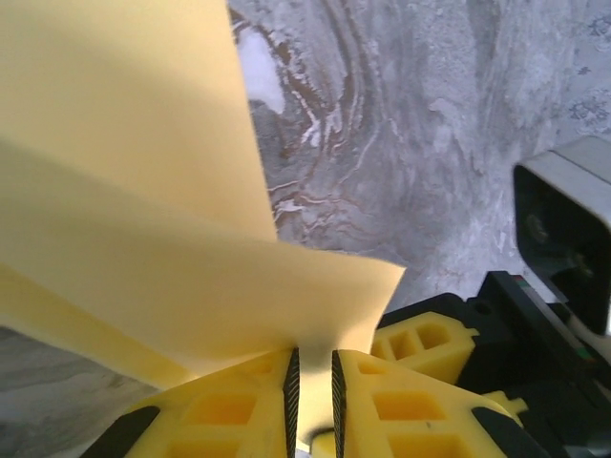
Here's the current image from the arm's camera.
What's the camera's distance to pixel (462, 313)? 14.0 cm
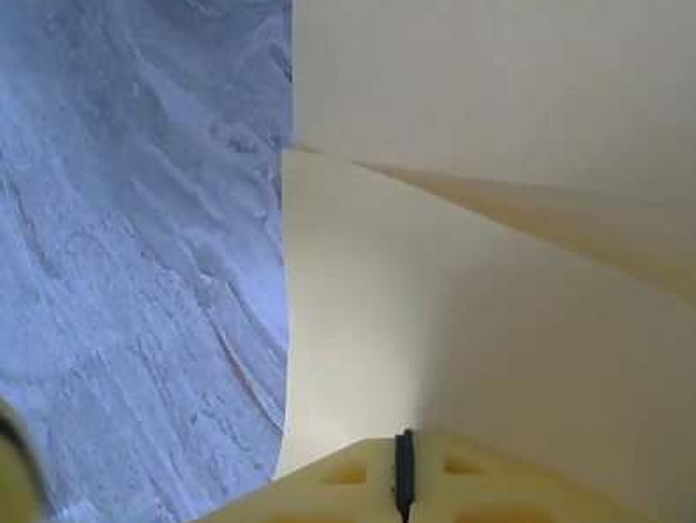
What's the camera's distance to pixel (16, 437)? 7.5 cm
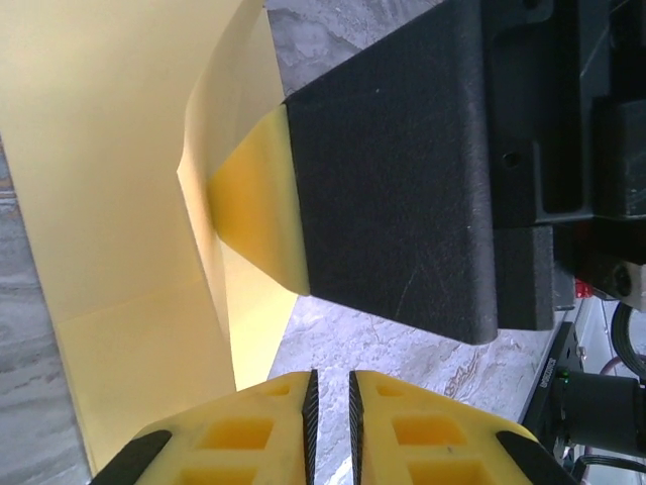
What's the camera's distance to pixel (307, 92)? 7.0 cm
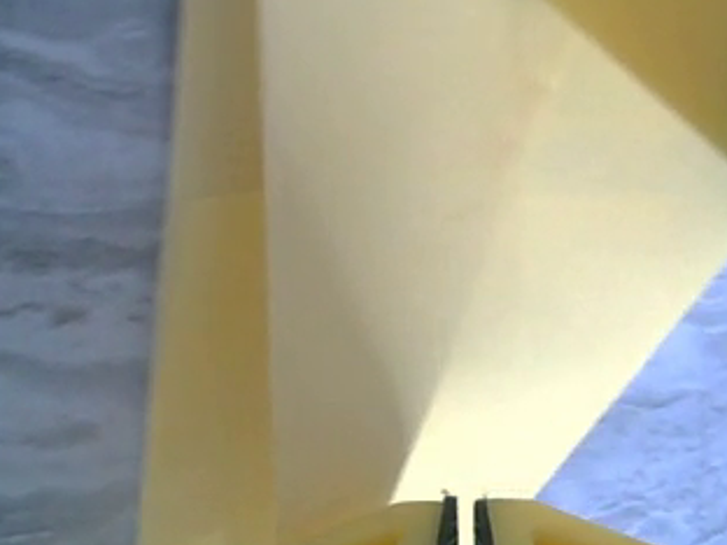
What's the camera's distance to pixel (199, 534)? 10.4 cm
